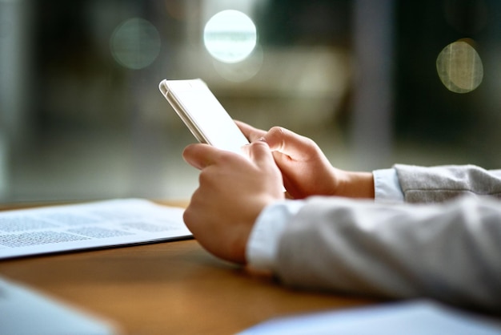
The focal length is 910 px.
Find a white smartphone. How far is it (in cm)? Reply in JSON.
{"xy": [203, 114], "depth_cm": 76.9}
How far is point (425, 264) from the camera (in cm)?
57.0
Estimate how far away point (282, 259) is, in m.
0.601
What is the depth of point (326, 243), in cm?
59.0
